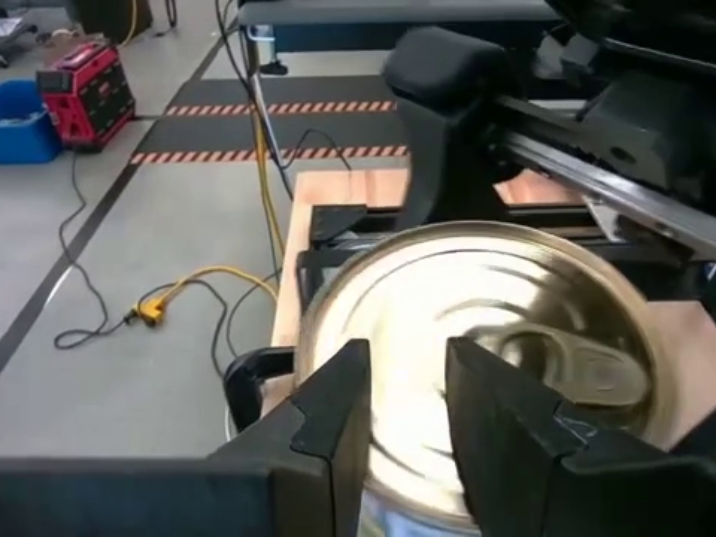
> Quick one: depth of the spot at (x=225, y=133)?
Roughly 223.6 centimeters
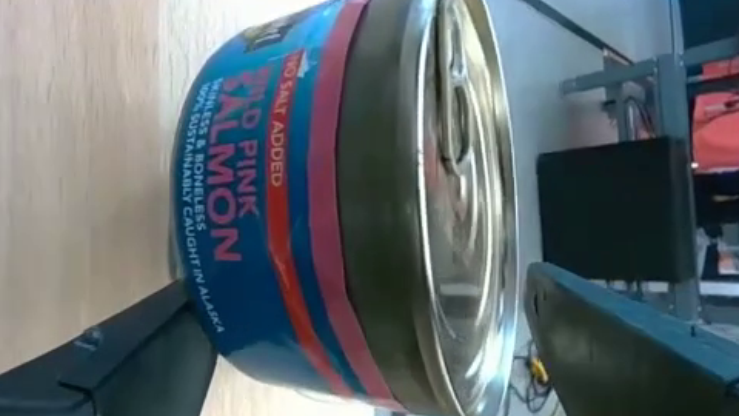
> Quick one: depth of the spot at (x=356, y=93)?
Roughly 7.5 centimeters
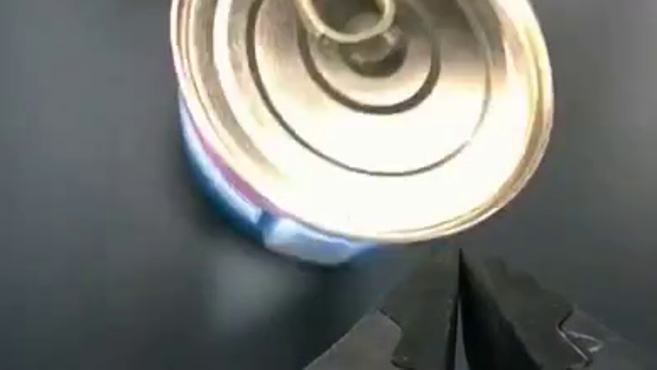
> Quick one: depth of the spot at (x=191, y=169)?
Roughly 14.6 centimeters
